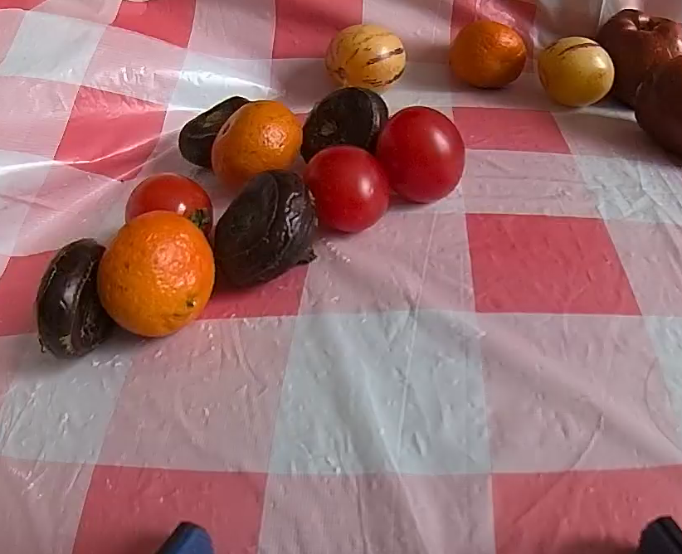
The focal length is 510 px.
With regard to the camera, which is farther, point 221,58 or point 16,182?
point 221,58

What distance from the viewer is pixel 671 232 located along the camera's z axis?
17.8 centimetres

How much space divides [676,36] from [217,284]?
0.289m

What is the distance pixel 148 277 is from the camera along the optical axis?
147 millimetres

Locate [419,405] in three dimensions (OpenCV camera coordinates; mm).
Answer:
(21, 35, 133)

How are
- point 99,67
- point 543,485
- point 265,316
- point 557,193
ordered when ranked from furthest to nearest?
point 99,67 > point 557,193 > point 265,316 > point 543,485

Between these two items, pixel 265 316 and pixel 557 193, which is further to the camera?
pixel 557 193

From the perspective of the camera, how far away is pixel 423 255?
0.591ft

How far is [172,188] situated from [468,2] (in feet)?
0.759

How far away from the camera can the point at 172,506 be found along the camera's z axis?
12.1 cm

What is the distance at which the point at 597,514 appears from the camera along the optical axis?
0.101 m

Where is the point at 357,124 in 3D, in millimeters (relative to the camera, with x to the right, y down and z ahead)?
(5, -66, 214)

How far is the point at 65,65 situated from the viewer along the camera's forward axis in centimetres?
24.9

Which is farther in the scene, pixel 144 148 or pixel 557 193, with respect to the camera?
pixel 144 148

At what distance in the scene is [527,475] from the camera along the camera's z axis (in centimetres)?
11.3

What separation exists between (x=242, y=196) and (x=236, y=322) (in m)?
0.043

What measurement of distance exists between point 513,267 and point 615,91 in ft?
0.616

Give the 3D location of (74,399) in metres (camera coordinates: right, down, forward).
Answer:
(-0.093, 0.036, 0.154)

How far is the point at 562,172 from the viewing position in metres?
0.217

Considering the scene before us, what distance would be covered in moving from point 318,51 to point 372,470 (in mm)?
280

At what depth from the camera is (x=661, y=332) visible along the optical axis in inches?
5.54

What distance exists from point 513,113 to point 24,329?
26.8cm

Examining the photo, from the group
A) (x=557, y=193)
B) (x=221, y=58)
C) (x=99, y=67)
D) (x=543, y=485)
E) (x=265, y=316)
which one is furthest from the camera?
(x=221, y=58)
